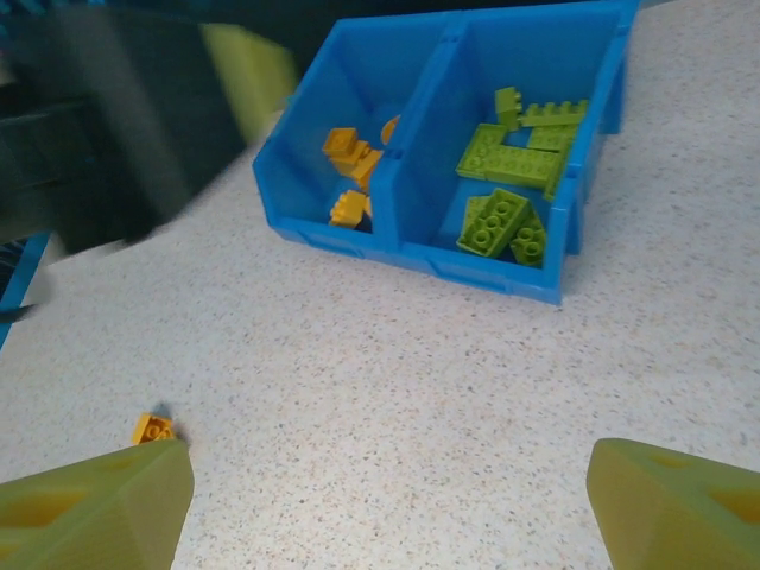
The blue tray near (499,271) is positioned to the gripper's right.
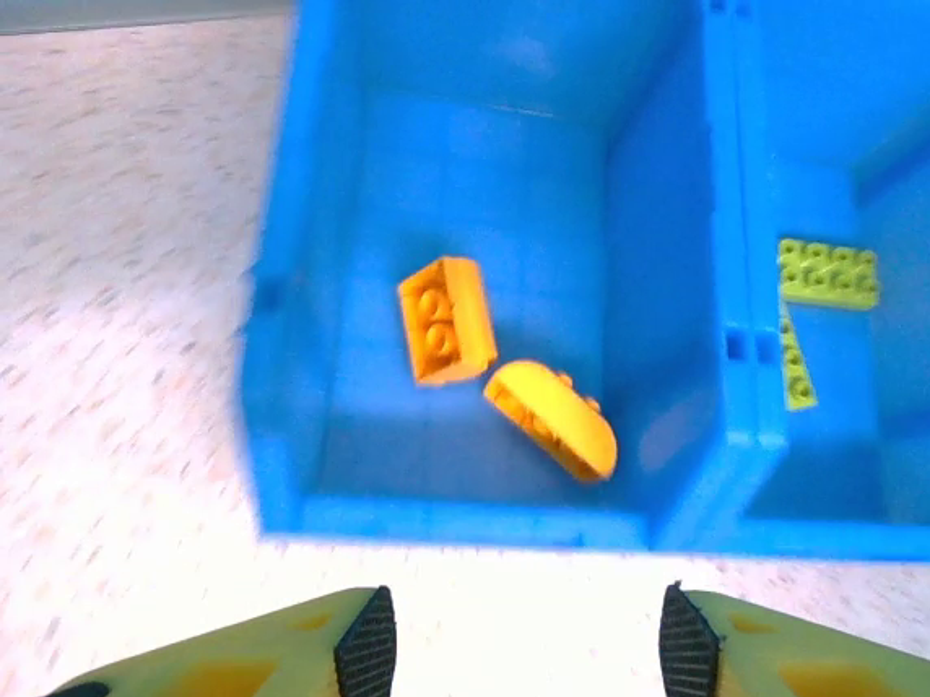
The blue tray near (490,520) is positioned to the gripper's left.
